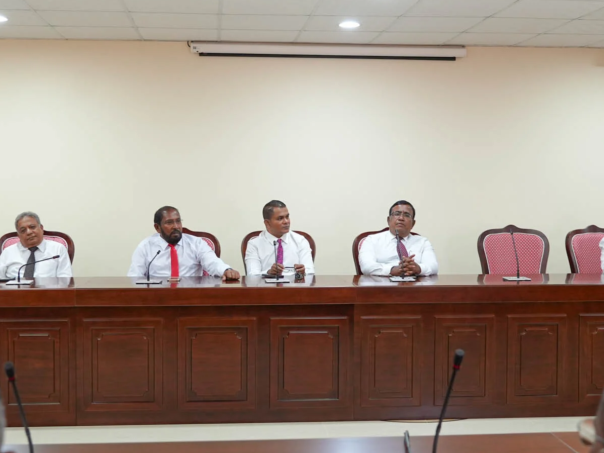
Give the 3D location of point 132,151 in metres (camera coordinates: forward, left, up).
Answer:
(6.48, 1.55, 0.68)

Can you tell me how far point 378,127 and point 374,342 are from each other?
3107mm

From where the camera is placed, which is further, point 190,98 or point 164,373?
point 190,98

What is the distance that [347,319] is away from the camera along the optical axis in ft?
13.3

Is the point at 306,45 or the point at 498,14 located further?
the point at 306,45

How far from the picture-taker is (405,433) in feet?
5.59

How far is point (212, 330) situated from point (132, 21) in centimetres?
290

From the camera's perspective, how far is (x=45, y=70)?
6.36 m

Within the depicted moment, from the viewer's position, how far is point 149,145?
21.3 feet

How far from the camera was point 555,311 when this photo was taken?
4.16 m

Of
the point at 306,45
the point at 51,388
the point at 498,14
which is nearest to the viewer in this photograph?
the point at 51,388

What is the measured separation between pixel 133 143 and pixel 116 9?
1.48m

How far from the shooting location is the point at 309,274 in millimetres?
4862

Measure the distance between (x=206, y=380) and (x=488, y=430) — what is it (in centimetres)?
161

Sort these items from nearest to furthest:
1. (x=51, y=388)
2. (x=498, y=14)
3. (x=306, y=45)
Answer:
(x=51, y=388)
(x=498, y=14)
(x=306, y=45)

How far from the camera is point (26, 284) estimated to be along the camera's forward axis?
4155mm

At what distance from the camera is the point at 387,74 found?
264 inches

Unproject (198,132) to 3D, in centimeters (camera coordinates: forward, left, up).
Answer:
(655, 96, 86)

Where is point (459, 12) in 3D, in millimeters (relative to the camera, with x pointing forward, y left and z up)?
(5396, -1192, 1614)

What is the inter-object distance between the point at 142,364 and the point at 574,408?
2.55m

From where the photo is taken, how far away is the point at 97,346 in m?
3.95

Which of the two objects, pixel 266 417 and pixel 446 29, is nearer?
pixel 266 417

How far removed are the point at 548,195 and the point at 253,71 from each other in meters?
3.07
